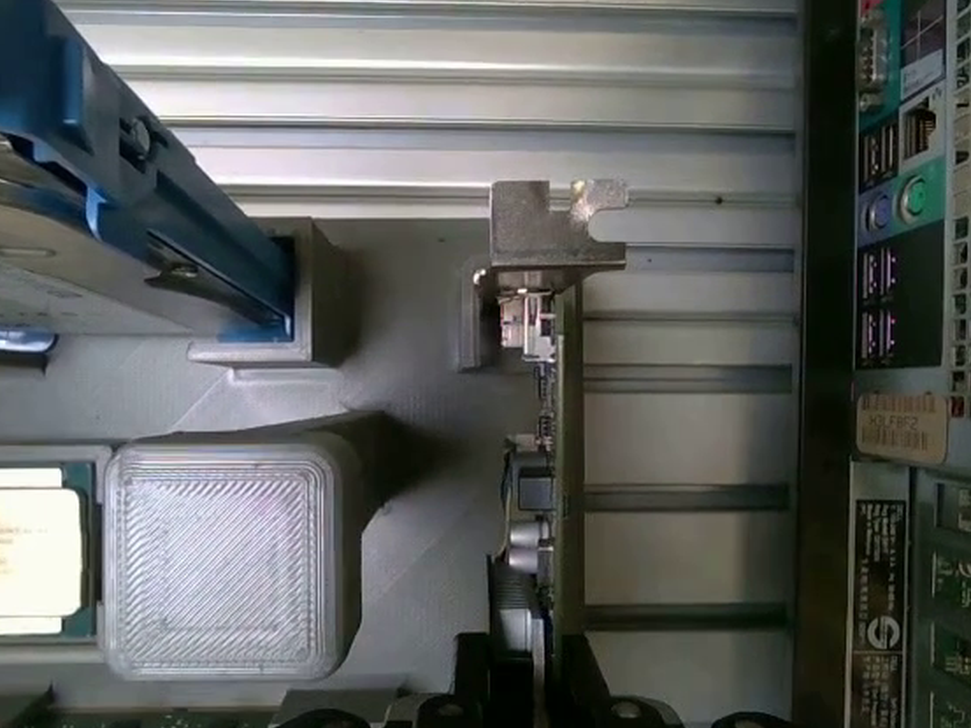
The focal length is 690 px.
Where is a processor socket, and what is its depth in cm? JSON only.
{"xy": [9, 541], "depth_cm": 20.0}
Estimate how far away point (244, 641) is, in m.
0.08
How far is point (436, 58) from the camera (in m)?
0.23
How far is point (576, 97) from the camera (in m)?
0.23
